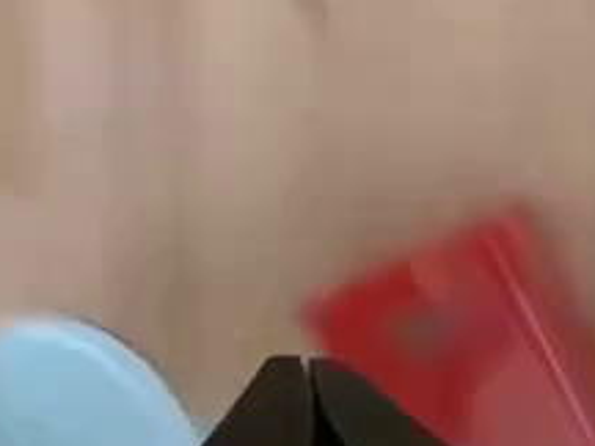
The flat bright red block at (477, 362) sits 187 millimeters from the camera.
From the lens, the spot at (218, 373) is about 217 millimeters away.
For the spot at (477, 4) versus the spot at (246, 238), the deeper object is the spot at (246, 238).
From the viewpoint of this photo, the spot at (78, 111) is 221 millimeters away.
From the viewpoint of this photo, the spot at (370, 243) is 192 millimeters away.
